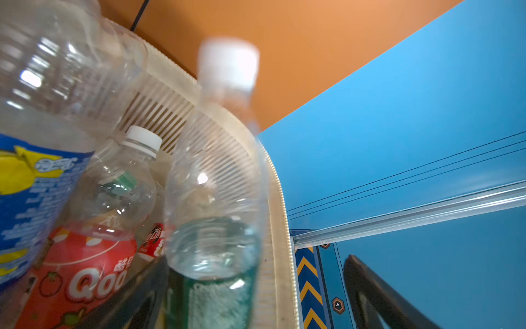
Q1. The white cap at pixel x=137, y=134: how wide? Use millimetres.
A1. 19 mm

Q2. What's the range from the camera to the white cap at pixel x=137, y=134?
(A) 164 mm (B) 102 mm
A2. (A) 164 mm

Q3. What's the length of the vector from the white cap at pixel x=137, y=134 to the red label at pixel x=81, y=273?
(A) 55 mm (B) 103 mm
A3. (B) 103 mm

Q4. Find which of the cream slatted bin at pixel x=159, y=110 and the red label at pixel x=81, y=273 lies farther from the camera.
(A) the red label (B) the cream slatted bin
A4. (B) the cream slatted bin

